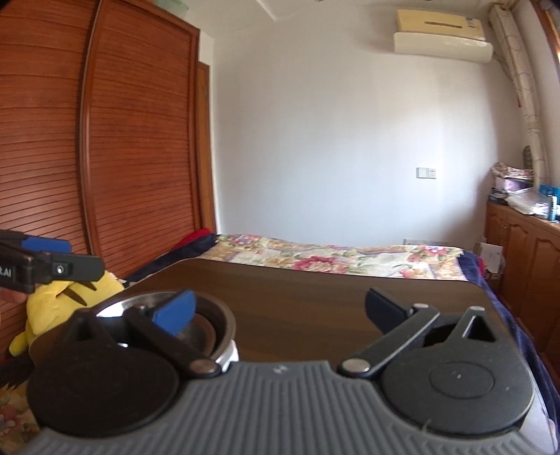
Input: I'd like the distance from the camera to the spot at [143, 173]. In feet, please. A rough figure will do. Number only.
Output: 3
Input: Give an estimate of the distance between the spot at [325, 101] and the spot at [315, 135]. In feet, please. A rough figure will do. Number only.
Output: 1
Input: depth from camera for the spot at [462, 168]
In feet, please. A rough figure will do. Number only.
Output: 6
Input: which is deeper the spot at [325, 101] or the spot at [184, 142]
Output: spot at [325, 101]
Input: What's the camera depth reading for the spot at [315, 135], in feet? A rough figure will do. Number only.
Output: 7
